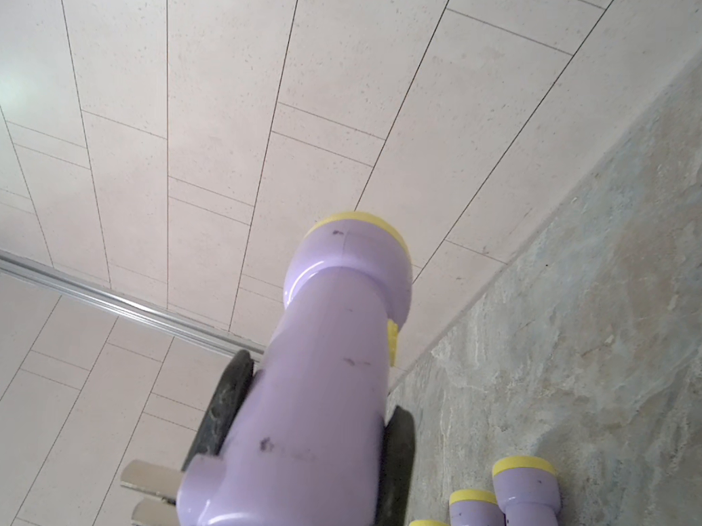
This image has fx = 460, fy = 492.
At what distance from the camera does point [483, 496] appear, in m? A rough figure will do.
0.43

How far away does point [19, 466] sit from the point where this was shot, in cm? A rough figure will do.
65

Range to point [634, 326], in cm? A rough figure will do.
38

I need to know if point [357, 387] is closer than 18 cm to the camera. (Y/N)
Y

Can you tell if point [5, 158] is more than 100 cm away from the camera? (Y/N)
N

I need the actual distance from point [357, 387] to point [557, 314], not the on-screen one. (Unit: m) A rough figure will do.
0.41

